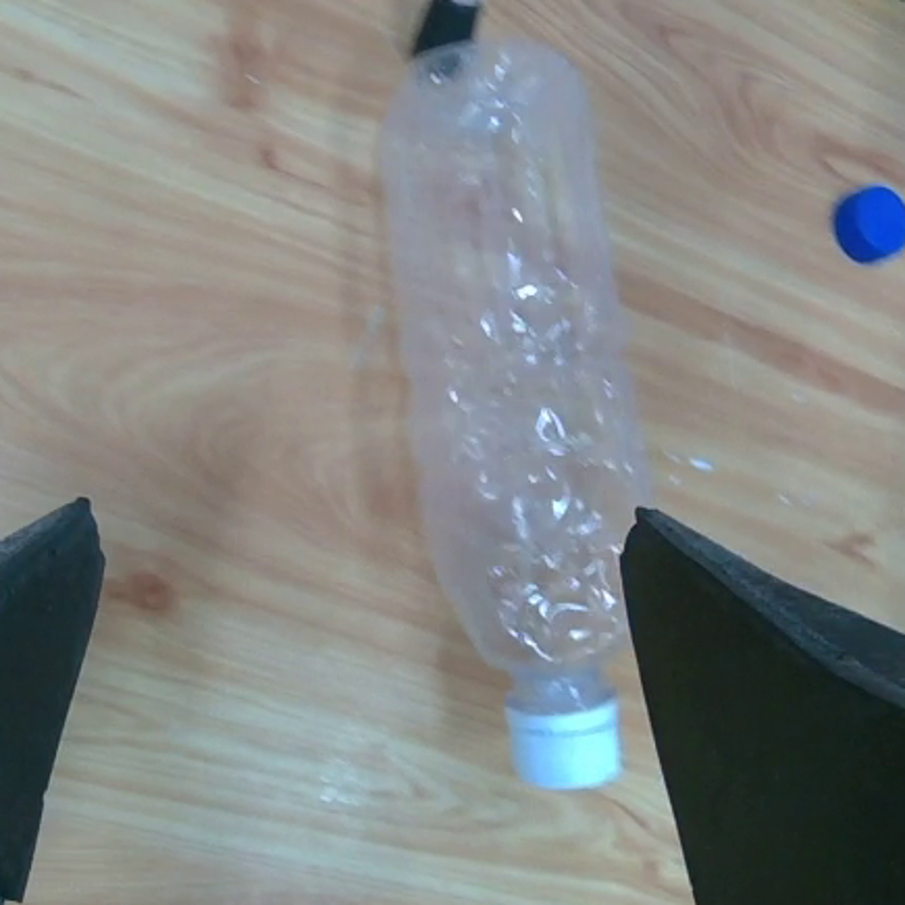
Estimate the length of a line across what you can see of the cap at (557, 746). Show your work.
True span ≈ 2.9 cm
Edge pixels: (512, 751), (617, 741)
Apparent span = √((617 - 512)² + (751 - 741)²) = 105 px
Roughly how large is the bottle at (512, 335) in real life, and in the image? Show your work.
True span ≈ 22.1 cm
Edge pixels: (472, 45), (575, 787)
Apparent span = √((575 - 472)² + (787 - 45)²) = 749 px
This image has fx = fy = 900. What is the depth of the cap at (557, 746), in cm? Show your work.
Distance from the camera = focal length · true span / apparent span = 900 · 2.9 / 105 = 24.9 cm
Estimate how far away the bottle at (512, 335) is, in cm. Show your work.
Distance from the camera = focal length · true span / apparent span = 900 · 22.1 / 749 = 26.6 cm
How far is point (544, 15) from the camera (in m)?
0.33
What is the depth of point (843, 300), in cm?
35.9
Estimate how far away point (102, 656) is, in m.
0.25
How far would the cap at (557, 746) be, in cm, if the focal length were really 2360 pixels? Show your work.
Distance from the camera = focal length · true span / apparent span = 2360 · 2.9 / 105 = 65.2 cm
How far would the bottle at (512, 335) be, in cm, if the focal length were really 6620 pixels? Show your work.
Distance from the camera = focal length · true span / apparent span = 6620 · 22.1 / 749 = 195.3 cm
